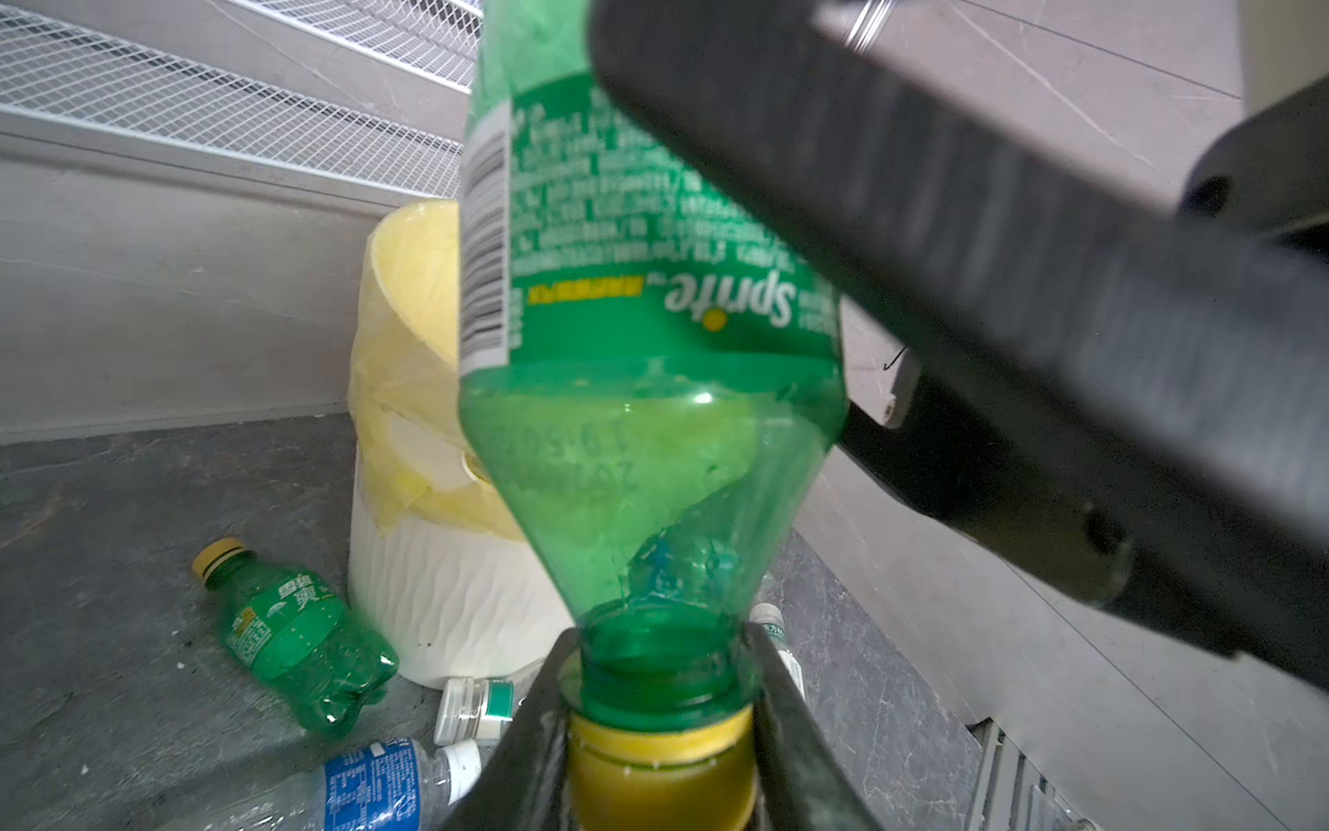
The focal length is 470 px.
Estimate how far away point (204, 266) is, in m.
0.397
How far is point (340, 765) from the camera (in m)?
0.280
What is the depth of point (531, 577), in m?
0.293
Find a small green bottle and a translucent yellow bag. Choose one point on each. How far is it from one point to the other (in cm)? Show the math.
Small green bottle: pixel (288, 627), depth ≈ 31.4 cm
Translucent yellow bag: pixel (422, 474), depth ≈ 24.9 cm
Offset in the image plane ≈ 16.5 cm
Depth offset = 31.4 - 24.9 = 6.5 cm
Total distance = sqrt(offset in the image plane^2 + depth offset^2) = sqrt(16.5^2 + 6.5^2) = 17.7 cm
